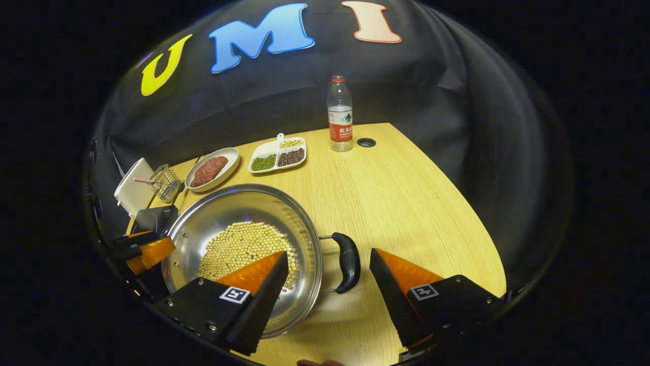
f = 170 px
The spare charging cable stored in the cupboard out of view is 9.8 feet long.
Input: I'm trying to figure out how much farther back the spot at pixel (214, 123) is than the spot at pixel (229, 277). Any idea? Use inches. No need to be exact. Digits only.
Output: 14
Input: For this image, determine the depth of the table at pixel (406, 203). Use inches. No need to be exact. Digits only.
Output: 11
Input: distance from camera to the spot at pixel (349, 139)? Use inches. No need to be exact. Digits only.
Output: 16
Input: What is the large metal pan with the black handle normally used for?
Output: It is normally used for cooking food.
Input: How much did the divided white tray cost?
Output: I can't tell its price from the photo.
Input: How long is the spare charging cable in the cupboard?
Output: The spare charging cable is 9.8 feet long.
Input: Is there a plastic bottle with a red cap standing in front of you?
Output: Yes, there is.
